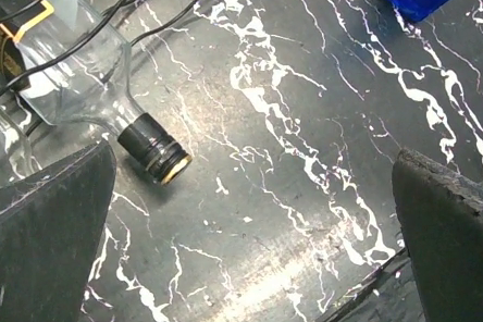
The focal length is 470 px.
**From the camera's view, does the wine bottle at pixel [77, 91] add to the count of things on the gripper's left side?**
yes

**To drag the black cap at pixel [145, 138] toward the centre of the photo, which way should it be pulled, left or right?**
right

